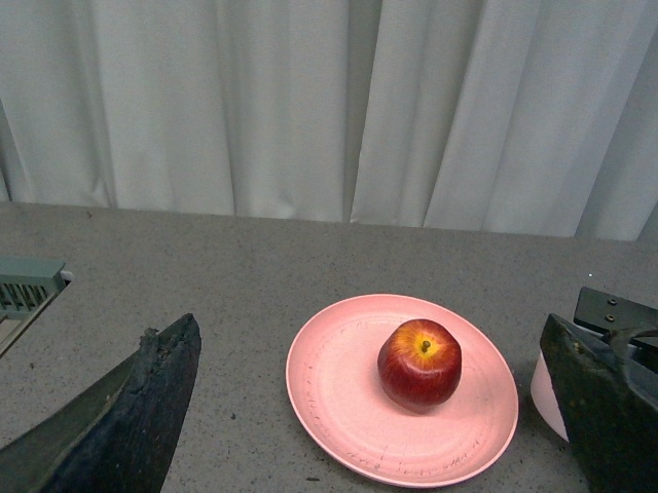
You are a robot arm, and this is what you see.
Question: Of the point at column 74, row 166 and the point at column 243, row 467, which is a longer way from the camera?
A) the point at column 243, row 467
B) the point at column 74, row 166
Answer: B)

Question: Okay, how far behind the point at column 115, row 442 does the point at column 31, row 180 sit?
A) 128.5 cm
B) 61.4 cm
Answer: B)

Question: For this image, determine the depth of the point at column 63, row 281.
A) 83.8 cm
B) 183.8 cm
C) 56.5 cm
D) 124.1 cm
Answer: C)

Question: How far away from the viewer does the point at column 76, row 184 sit?
A) 112.2 cm
B) 68.9 cm
C) 182.7 cm
Answer: B)

Question: what depth is the point at column 66, row 254 at
A) 101.4 cm
B) 59.4 cm
Answer: B)

Question: The point at column 243, row 467 from the point at column 63, row 281, distance?
A) 22.6 cm
B) 13.0 cm
C) 39.4 cm
D) 7.5 cm
Answer: C)

